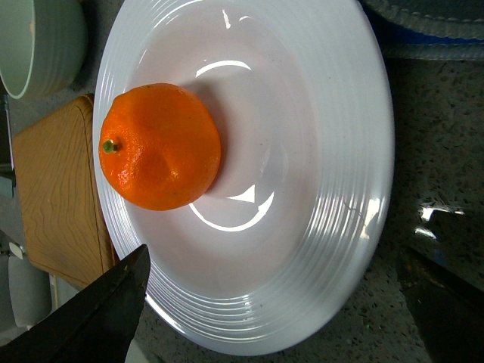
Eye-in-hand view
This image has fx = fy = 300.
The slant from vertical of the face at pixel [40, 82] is 16°.
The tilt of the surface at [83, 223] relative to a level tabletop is 0°.
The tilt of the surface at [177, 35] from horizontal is 32°.
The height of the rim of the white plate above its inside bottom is 29 mm.
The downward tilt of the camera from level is 49°.
